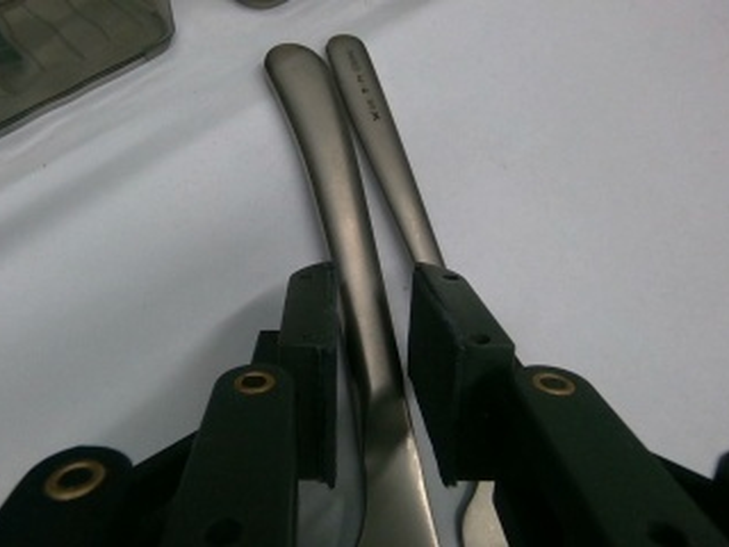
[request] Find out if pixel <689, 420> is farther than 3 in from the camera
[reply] Yes
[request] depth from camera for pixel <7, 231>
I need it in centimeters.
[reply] 11.0 cm
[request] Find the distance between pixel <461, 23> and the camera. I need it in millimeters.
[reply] 170 mm
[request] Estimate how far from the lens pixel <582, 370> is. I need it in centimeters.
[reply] 11.9 cm
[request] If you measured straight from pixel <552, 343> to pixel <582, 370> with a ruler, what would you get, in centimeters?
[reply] 0.9 cm
